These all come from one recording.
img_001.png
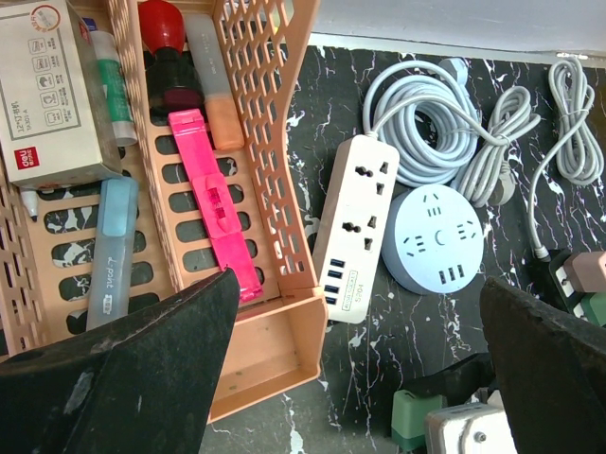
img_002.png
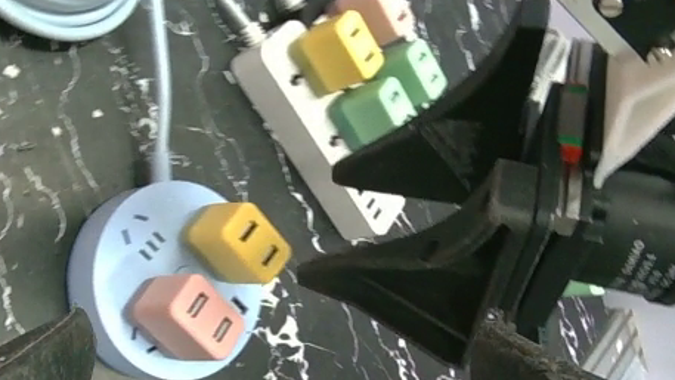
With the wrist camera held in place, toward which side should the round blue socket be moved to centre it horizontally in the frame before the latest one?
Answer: left
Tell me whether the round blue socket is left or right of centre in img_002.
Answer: left
